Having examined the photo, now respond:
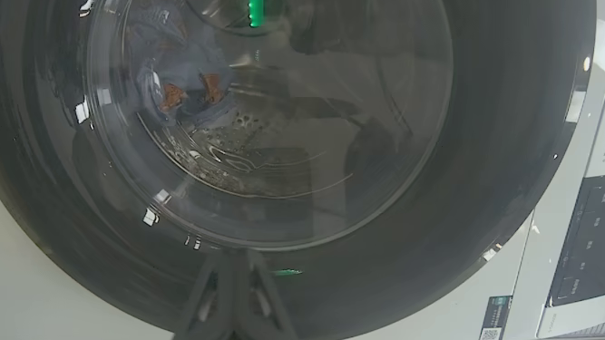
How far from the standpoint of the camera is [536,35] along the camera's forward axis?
13.05 inches

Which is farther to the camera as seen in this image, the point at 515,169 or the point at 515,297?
the point at 515,297

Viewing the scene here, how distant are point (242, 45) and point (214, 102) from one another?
0.178 ft

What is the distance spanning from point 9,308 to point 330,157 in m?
0.412

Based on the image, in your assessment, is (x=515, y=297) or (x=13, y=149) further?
(x=515, y=297)

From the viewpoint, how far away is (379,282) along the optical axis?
0.410 metres

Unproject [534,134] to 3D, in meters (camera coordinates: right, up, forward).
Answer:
(0.173, 0.025, 0.351)

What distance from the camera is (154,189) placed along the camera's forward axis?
405mm

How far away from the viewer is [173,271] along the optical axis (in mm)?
406

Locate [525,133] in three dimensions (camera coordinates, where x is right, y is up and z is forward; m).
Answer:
(0.167, 0.026, 0.353)

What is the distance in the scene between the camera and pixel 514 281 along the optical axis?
46.6 centimetres

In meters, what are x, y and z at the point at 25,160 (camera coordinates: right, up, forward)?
(-0.235, 0.009, 0.351)

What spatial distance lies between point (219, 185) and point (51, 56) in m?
0.179

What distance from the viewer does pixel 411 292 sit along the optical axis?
408 mm

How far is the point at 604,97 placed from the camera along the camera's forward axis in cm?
39.5

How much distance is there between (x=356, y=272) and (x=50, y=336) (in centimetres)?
37.8

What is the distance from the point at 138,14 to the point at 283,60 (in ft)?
0.401

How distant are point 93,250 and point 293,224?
0.189m

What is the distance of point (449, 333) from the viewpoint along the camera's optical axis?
0.489 metres

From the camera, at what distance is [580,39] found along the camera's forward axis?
0.330 meters
